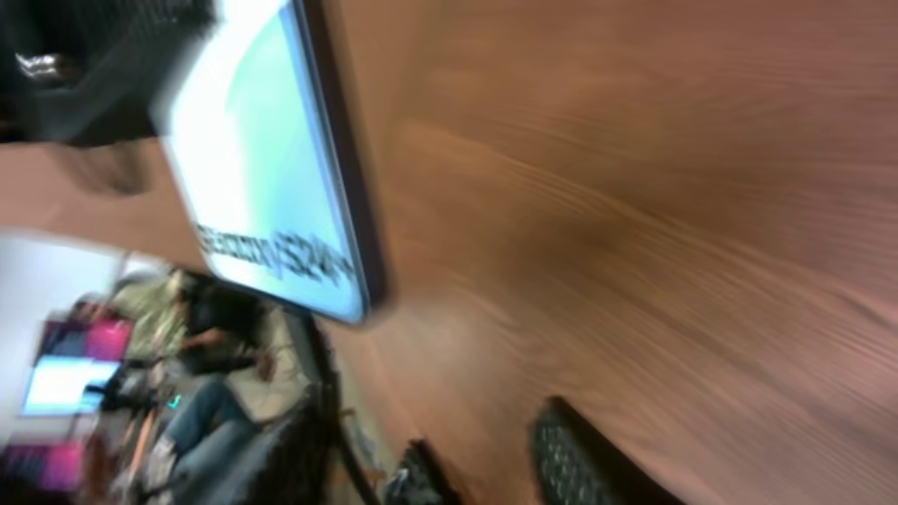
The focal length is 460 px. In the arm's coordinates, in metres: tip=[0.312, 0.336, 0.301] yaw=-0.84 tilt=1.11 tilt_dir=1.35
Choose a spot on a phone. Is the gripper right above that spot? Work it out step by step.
Phone: pixel (257, 139)
Spot straight below the gripper: (824, 432)
Gap right in the picture ≈ -0.014 m
Gap up in the picture ≈ 0.057 m
Picture right, in the arm's axes = (cos(yaw), sin(yaw)) = (cos(-0.84), sin(-0.84)) = (0.667, -0.745)
Picture up, in the arm's axes = (-sin(yaw), cos(yaw)) = (0.745, 0.667)
Move = gap right · picture right + gap up · picture up = -0.014 · (0.667, -0.745) + 0.057 · (0.745, 0.667) = (0.033, 0.048) m
New position = tip + move = (0.312, 0.336) + (0.033, 0.048) = (0.345, 0.384) m
Length of the move = √(0.033² + 0.048²) = 0.058 m
Lined up (within 0.02 m)? 0.058 ≥ 0.02, so no
